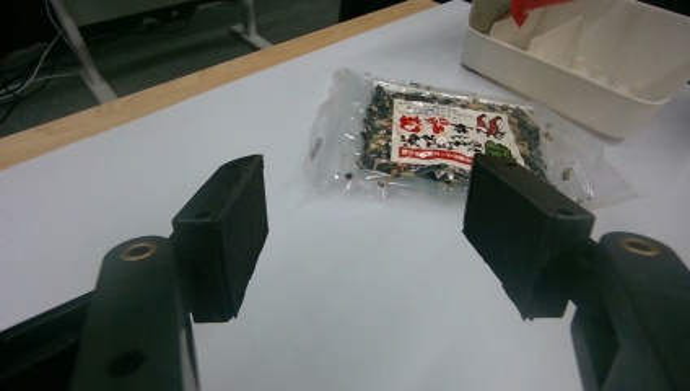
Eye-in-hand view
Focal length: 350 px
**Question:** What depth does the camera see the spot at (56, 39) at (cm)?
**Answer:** 156.1

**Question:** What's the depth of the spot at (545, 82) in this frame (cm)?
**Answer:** 38.7

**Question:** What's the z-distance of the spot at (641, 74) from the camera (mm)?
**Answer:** 425

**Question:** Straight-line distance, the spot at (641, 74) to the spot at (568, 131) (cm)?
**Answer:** 17.5

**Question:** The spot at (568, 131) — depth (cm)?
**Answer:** 35.2

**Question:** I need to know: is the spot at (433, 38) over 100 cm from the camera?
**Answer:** no

